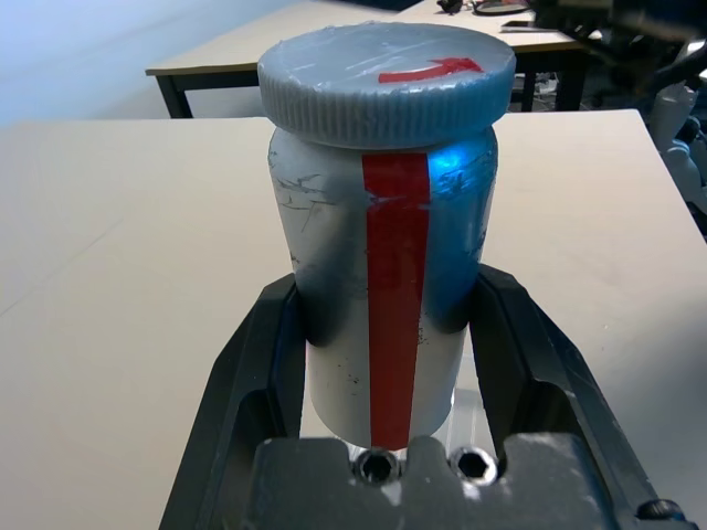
For my depth test, please say which of pixel <402, 411> and pixel <570, 371> is the farther object.
pixel <402, 411>
For my depth test, please say which of pixel <541, 341> and pixel <393, 387> is the farther object.
pixel <393, 387>
Tell me the distance from the viewpoint to the bottle at <381, 277>. [centimetres]
10 cm
